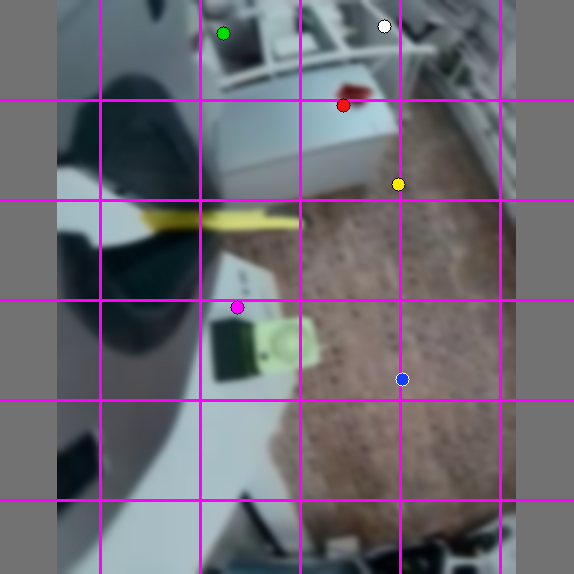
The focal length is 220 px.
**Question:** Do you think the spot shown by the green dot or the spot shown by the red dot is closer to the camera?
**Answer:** the spot shown by the red dot

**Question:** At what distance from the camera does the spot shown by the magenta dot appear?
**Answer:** 28.5in

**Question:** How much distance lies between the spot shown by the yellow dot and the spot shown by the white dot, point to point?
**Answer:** 44.9in

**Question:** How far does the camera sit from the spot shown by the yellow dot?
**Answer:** 49.5in

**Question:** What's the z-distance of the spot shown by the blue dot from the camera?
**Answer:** 50.1in

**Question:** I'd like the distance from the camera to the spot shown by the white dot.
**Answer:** 25.6in

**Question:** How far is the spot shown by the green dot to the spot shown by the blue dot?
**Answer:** 110.9in

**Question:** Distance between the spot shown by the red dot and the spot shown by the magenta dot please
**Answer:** 37.8in

